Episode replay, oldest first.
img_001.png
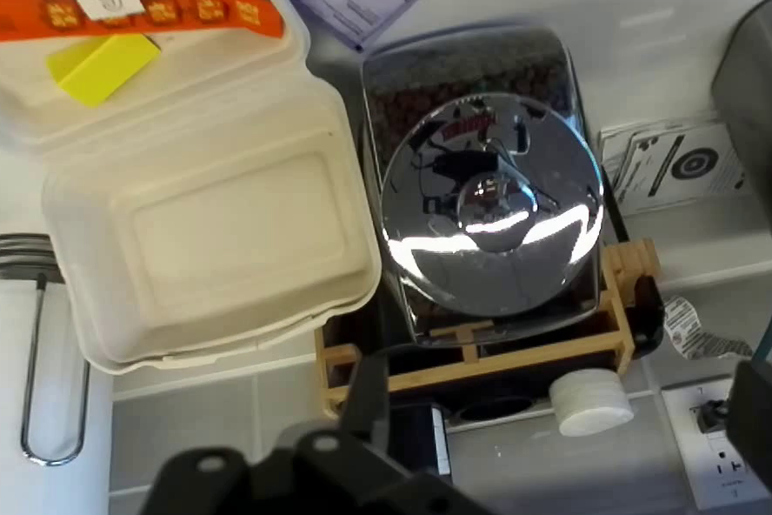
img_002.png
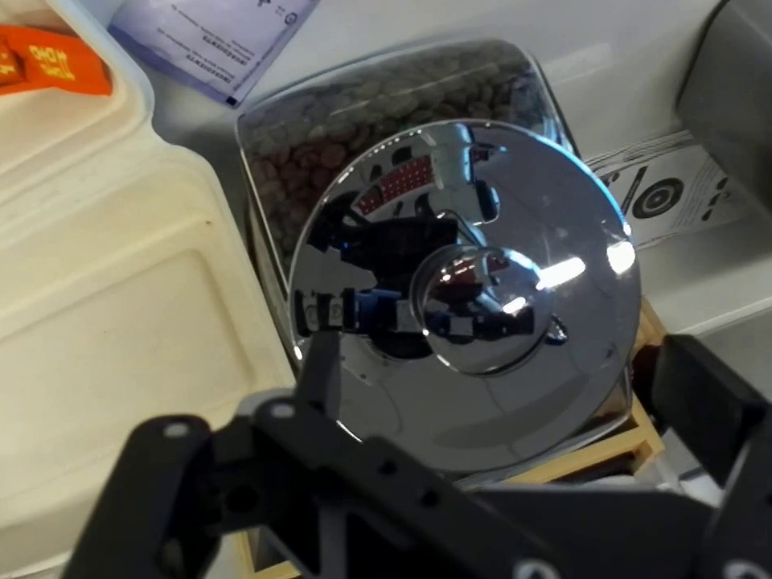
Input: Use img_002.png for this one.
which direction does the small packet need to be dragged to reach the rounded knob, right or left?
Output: Right
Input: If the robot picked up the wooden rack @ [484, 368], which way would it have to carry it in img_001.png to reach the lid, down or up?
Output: Up
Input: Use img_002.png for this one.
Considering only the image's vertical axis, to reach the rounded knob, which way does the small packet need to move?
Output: Down
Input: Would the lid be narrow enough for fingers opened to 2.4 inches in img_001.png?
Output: Nope
